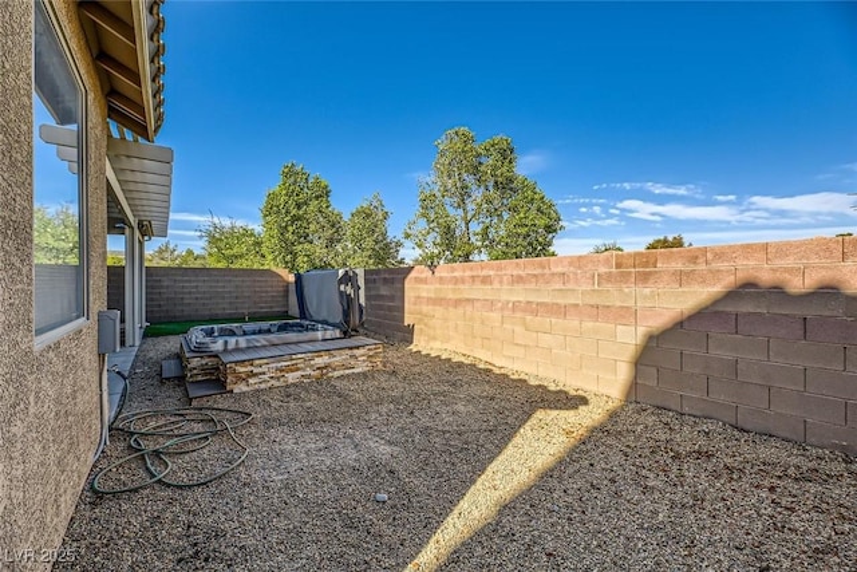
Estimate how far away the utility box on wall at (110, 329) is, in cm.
306.4
